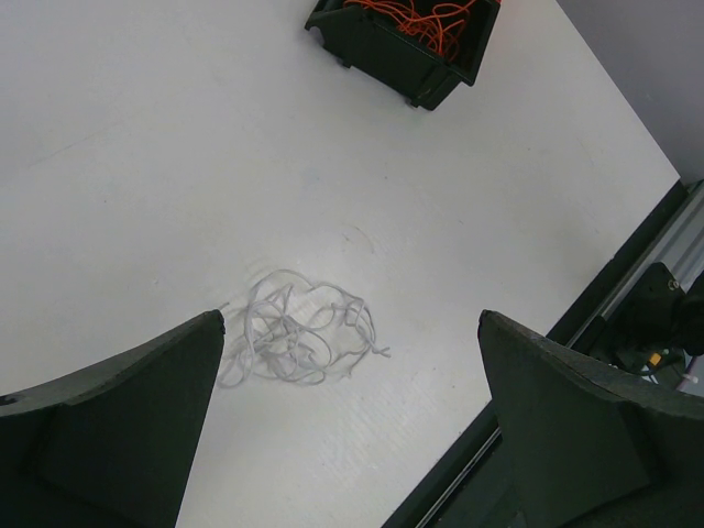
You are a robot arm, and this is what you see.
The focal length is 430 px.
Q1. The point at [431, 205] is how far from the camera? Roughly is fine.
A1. About 49 cm.

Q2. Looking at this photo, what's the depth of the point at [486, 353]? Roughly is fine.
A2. About 14 cm.

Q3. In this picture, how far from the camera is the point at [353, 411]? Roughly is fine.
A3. About 41 cm.

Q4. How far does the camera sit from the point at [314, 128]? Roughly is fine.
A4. About 45 cm.

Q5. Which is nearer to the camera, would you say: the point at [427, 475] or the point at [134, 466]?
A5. The point at [134, 466].

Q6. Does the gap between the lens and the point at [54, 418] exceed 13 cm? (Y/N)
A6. N.

